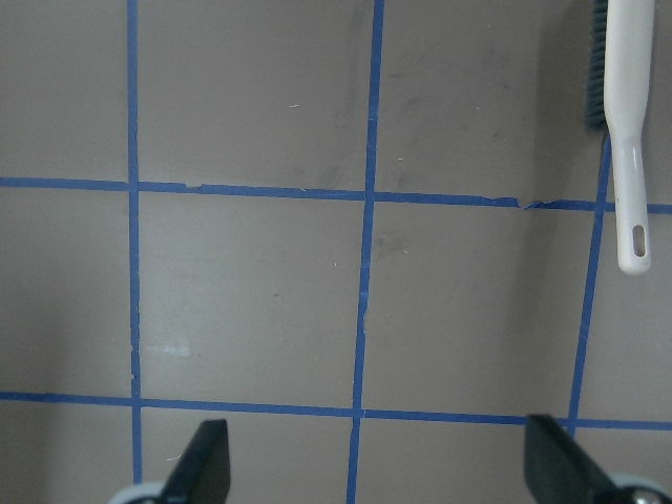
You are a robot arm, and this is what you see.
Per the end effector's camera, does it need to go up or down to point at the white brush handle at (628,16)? up
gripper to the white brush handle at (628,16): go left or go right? right
